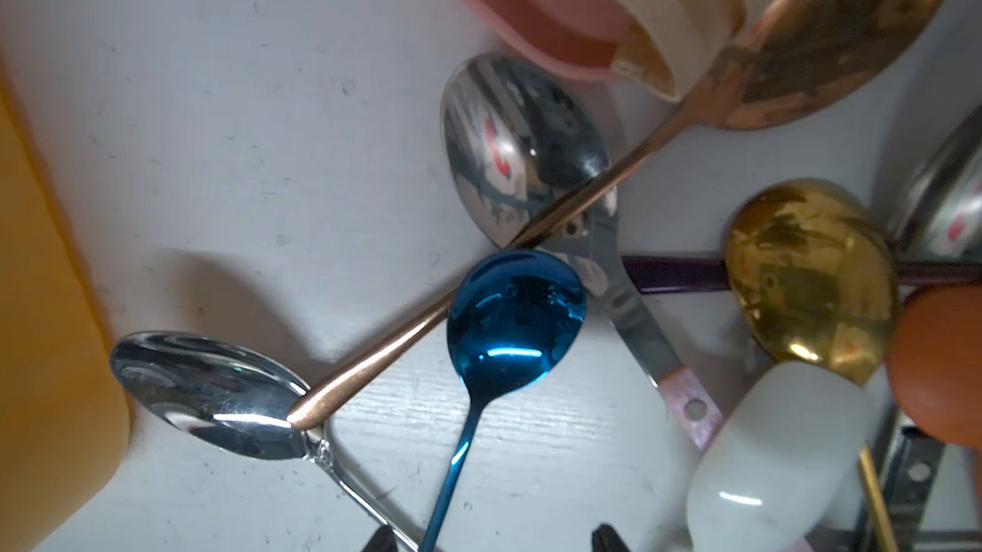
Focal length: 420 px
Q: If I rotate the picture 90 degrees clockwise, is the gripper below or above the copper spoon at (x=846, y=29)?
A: Above.
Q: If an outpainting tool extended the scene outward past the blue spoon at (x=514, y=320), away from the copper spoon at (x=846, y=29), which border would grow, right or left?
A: Left.
